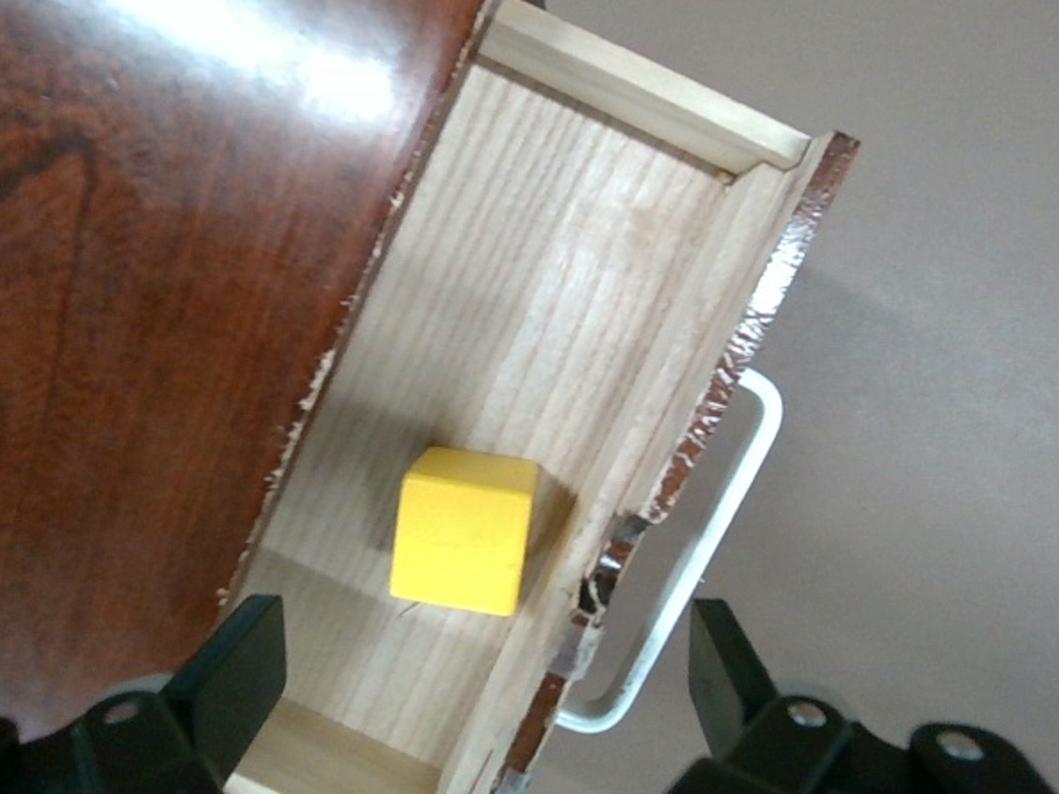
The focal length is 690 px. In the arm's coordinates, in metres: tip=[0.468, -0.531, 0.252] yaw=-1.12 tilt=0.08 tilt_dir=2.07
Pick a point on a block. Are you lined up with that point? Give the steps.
Block: at (467, 529)
Going straight down, the gripper lands at: (522, 519)
Offset right in the picture: about -0.021 m
Offset up in the picture: about -0.003 m
Picture right, in the arm's axes = (cos(yaw), sin(yaw)) = (cos(-1.12), sin(-1.12)) = (0.436, -0.900)
Picture up, in the arm's axes = (-sin(yaw), cos(yaw)) = (0.900, 0.436)
Move = offset right * picture right + offset up * picture up = -0.021 * (0.436, -0.900) + (-0.003) * (0.900, 0.436) = (-0.012, 0.018) m
Goal = tip + move = (0.468, -0.531) + (-0.012, 0.018) = (0.456, -0.513) m
Distance to move = sqrt((-0.012)^2 + 0.018^2) = 0.022 m
Lined up (within 0.02 m)? 0.022 >= 0.02, so no
